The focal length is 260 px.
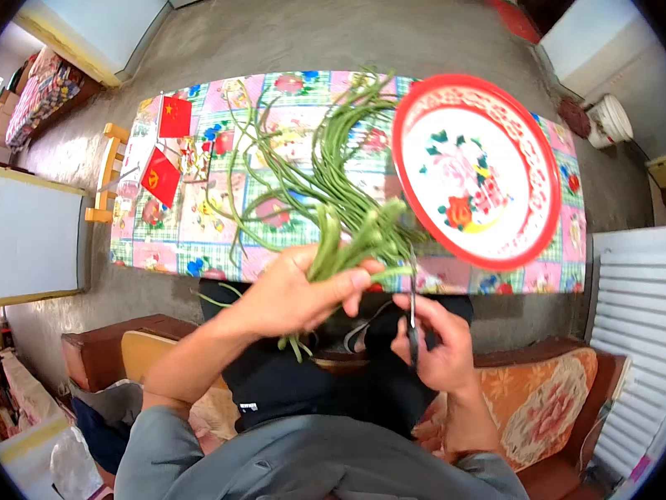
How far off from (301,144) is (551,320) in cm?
138.5

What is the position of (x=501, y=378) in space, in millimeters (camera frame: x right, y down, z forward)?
(494, 374, 557)

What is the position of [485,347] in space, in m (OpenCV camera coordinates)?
(0.683, 0.435, 0.935)

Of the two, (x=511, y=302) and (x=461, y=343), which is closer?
(x=461, y=343)

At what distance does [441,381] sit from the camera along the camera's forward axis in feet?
0.80

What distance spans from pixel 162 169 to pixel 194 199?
0.358 feet

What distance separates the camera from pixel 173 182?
40.2 centimetres

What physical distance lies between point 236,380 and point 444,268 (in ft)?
1.64

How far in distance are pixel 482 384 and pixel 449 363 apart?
0.50 meters

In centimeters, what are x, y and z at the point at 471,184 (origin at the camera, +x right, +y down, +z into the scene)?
(27.8, -13.1, 44.8)

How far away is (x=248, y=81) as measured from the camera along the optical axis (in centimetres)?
46.9

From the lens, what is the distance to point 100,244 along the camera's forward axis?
0.96 metres

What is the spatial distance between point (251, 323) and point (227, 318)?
0.109 feet

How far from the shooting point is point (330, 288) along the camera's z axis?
22.3cm

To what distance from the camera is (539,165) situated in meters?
0.38

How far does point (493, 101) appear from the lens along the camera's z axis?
1.222 ft

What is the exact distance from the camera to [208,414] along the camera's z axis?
56.3 cm

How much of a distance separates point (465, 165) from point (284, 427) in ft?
1.88

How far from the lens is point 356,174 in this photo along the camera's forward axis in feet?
1.51
